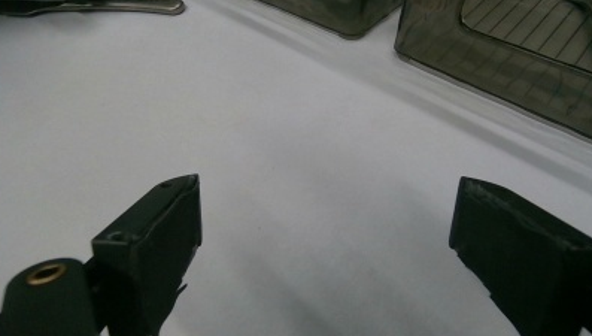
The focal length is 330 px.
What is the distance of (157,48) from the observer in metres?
0.236

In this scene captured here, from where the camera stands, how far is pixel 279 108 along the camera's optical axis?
188mm

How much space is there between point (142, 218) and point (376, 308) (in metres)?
0.091

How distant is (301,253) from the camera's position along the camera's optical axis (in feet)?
0.445

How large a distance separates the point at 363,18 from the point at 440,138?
0.099 meters

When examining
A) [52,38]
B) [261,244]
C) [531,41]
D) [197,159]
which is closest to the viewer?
[261,244]

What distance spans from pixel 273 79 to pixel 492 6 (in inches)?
6.60

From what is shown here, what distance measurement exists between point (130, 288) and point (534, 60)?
18.5cm

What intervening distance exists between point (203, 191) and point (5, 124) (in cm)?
14.8

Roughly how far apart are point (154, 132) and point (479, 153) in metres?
0.173

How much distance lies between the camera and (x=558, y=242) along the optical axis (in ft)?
0.203

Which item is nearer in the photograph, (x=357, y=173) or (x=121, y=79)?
(x=357, y=173)

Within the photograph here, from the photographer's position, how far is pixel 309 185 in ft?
0.508

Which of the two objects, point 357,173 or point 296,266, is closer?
point 296,266

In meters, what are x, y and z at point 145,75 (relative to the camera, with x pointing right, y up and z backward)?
(-0.102, 0.063, -0.218)

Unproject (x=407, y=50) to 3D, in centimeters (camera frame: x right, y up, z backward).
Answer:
(6.8, 7.1, -19.6)

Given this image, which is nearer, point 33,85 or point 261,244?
point 261,244

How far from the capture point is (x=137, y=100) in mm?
202

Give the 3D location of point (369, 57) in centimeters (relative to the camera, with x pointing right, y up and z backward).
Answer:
(4.7, 7.1, -20.8)

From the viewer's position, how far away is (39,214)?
158 mm

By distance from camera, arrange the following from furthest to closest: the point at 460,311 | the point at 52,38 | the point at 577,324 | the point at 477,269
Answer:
the point at 52,38 > the point at 460,311 > the point at 477,269 > the point at 577,324

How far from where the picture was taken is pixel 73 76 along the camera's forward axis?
22.4 centimetres

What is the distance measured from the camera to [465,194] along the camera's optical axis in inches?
3.50
